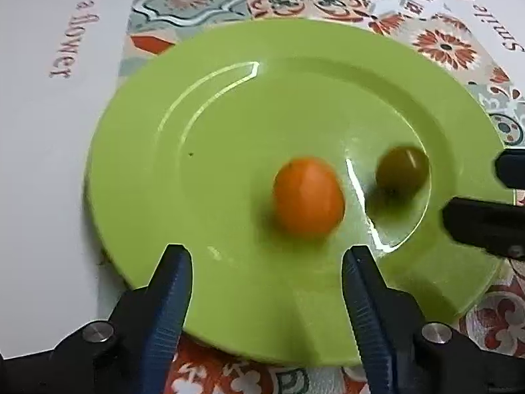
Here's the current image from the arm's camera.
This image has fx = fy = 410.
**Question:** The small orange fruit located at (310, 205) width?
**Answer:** That'd be about 29 mm.

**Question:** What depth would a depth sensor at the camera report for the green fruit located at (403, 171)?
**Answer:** The green fruit located at (403, 171) sits about 187 mm away.

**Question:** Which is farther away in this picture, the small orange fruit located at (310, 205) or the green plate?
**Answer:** The more distant is the green plate.

